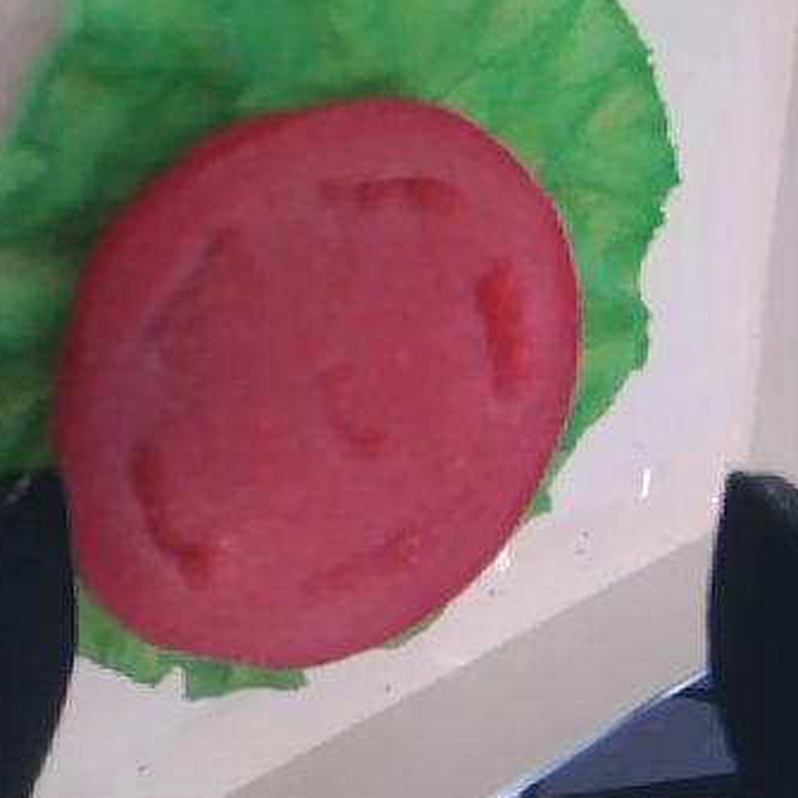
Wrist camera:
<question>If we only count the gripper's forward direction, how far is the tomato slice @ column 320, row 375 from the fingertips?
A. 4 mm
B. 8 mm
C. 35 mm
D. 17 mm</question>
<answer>C</answer>
